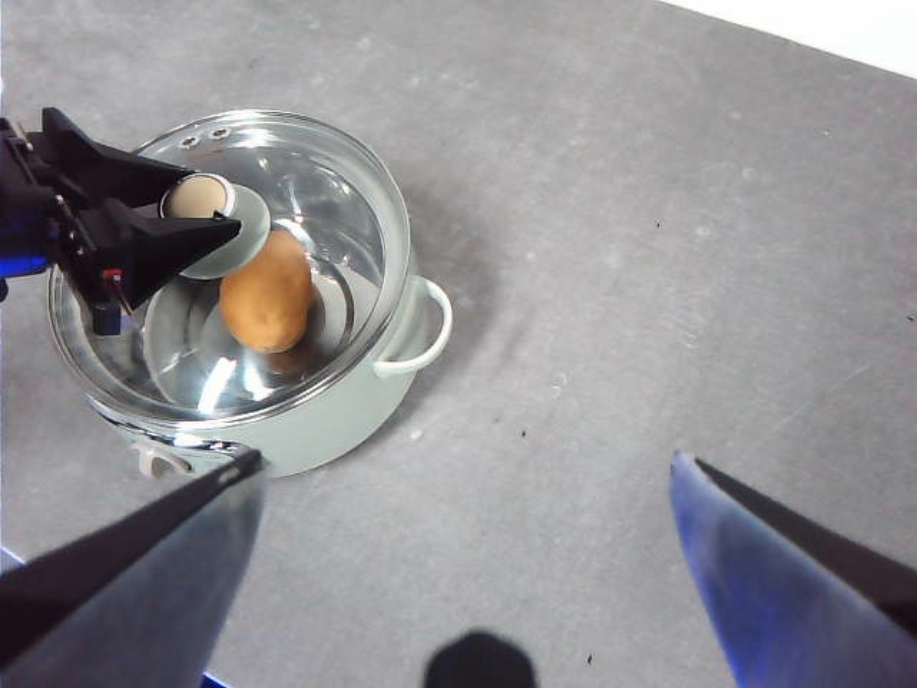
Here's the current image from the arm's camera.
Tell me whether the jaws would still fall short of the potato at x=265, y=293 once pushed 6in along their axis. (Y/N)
Y
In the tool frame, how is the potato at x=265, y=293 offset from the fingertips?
left: 5.6in; down: 2.3in; forward: 12.5in
